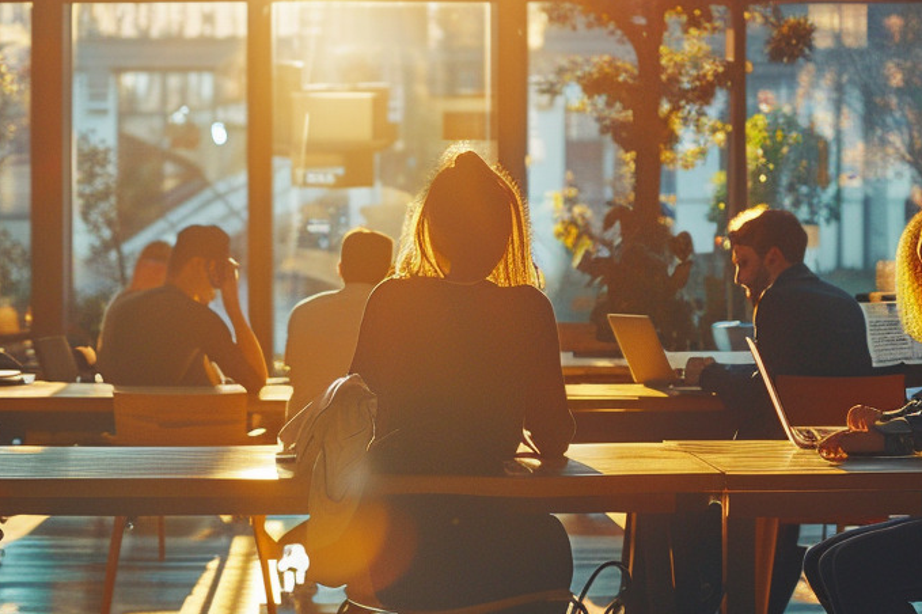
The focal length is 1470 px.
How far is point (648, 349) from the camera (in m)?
4.94
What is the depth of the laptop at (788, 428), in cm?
333.2
